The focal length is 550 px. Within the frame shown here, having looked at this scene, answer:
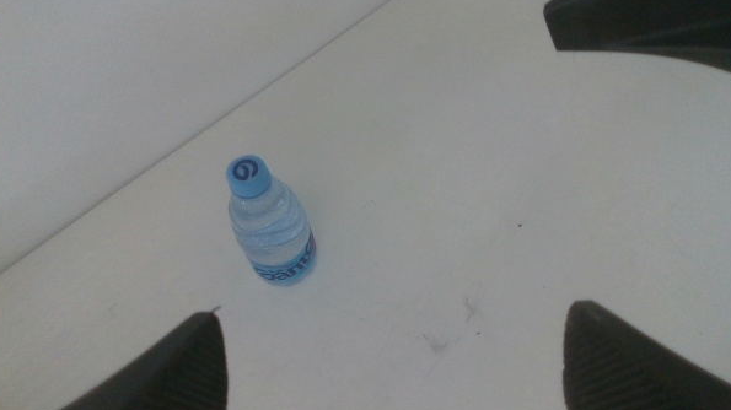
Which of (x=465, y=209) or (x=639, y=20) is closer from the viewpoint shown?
(x=639, y=20)

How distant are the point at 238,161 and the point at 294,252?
10.7cm

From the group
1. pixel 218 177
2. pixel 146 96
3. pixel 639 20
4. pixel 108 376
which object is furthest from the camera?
pixel 218 177

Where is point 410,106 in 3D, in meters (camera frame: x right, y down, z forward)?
(0.054, -0.118, 0.660)

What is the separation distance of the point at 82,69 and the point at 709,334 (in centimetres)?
61.6

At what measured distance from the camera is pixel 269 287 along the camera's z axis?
56.1 centimetres

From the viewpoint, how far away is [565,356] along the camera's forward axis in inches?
4.60

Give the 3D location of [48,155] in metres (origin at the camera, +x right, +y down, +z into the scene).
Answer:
(-0.308, -0.048, 0.553)

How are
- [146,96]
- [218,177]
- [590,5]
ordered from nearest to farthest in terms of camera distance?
1. [590,5]
2. [146,96]
3. [218,177]

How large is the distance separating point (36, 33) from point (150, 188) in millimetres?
211

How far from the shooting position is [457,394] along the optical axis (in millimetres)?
490

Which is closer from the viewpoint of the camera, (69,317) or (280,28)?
(69,317)

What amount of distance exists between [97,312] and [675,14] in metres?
0.564

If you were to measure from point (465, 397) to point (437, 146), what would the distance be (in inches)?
10.77

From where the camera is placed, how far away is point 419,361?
1.666ft

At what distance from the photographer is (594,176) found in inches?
23.11

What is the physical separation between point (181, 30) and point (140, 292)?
26.8 cm

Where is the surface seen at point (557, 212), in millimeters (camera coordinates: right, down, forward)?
(198, 8, 570)

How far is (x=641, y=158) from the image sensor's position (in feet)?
1.941

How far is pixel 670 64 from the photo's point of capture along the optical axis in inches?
25.69

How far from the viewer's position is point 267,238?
466 mm

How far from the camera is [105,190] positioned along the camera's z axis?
0.633 meters

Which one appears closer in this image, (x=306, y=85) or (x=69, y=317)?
(x=69, y=317)
